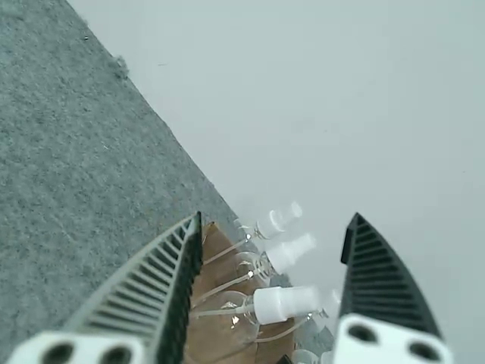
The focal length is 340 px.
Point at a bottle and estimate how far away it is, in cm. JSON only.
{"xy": [224, 322], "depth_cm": 23.5}
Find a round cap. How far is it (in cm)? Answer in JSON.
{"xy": [283, 255], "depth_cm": 26.9}
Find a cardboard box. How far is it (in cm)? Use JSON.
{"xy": [268, 349], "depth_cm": 38.5}
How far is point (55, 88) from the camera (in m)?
0.340
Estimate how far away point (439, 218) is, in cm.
47.9
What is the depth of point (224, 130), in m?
0.483
